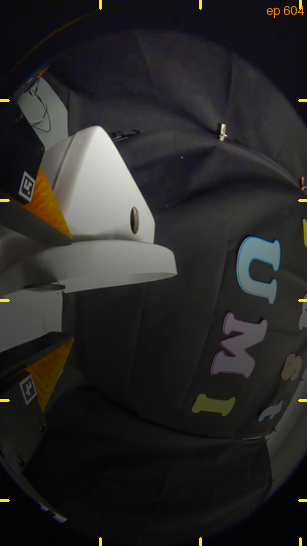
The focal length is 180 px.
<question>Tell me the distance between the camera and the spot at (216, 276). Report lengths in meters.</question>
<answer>About 0.750 m from the camera.</answer>
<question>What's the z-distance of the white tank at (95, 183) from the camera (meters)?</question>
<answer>About 0.141 m.</answer>
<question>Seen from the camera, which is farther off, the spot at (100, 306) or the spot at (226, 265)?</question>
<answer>The spot at (100, 306) is further.</answer>
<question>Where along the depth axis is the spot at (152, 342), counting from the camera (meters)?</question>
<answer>It's about 0.817 m away.</answer>
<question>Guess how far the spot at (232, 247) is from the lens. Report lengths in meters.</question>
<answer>0.738 m from the camera.</answer>
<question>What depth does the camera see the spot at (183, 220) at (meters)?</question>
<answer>Somewhere near 0.772 m.</answer>
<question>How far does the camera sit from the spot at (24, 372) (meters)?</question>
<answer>Close to 0.056 m.</answer>
